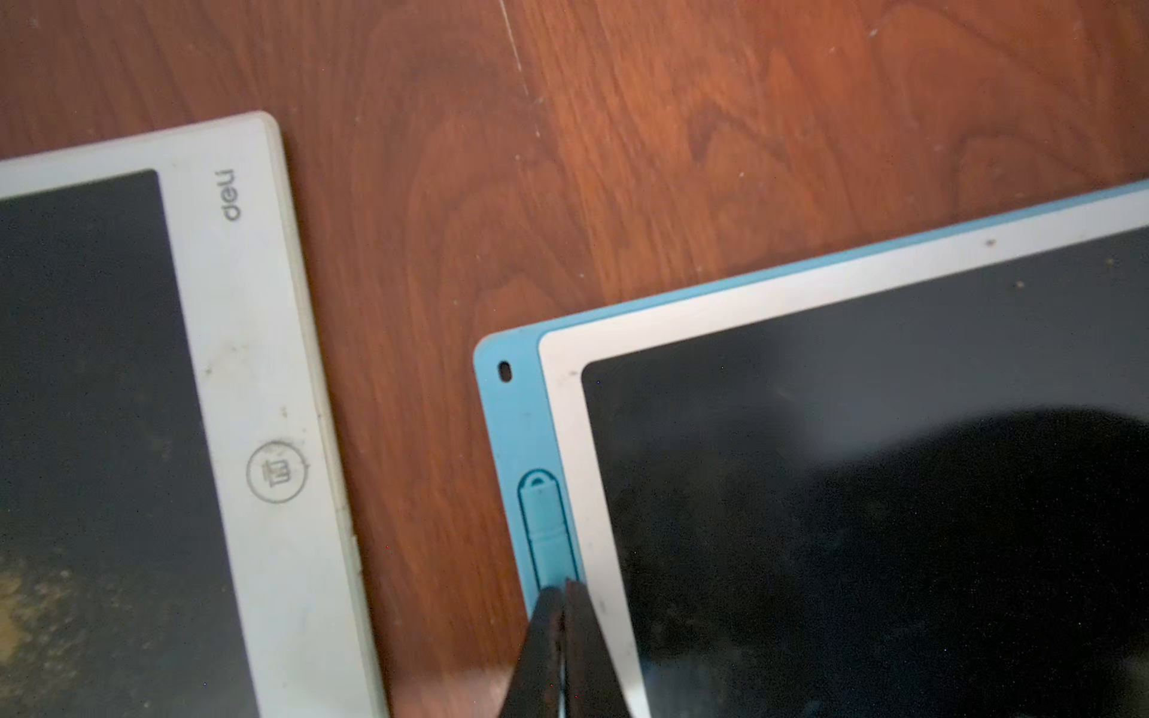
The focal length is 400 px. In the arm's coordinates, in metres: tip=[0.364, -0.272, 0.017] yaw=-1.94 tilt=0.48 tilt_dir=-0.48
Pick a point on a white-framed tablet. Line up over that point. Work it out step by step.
White-framed tablet: pixel (987, 320)
Where the gripper would land: (565, 595)
Error right in the picture ≈ 0.106 m
Error up in the picture ≈ 0.061 m
Picture right, in the arm's axes = (cos(yaw), sin(yaw)) = (cos(-1.94), sin(-1.94)) = (-0.361, -0.933)
Picture up, in the arm's axes = (-sin(yaw), cos(yaw)) = (0.933, -0.361)
Move = error right * picture right + error up * picture up = 0.106 * (-0.361, -0.933) + 0.061 * (0.933, -0.361) = (0.019, -0.121) m
Goal = tip + move = (0.364, -0.272) + (0.019, -0.121) = (0.383, -0.393) m
Distance to move = sqrt(0.019^2 + (-0.121)^2) = 0.122 m
Lined up already (within 0.02 m)? 0.122 >= 0.02, so no
